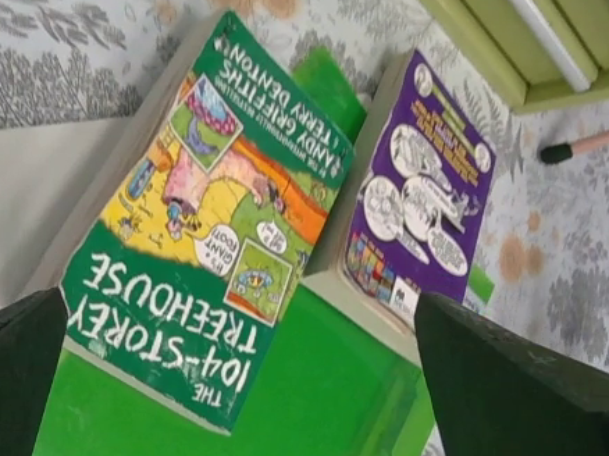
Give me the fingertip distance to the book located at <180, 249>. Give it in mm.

159 millimetres in a straight line.

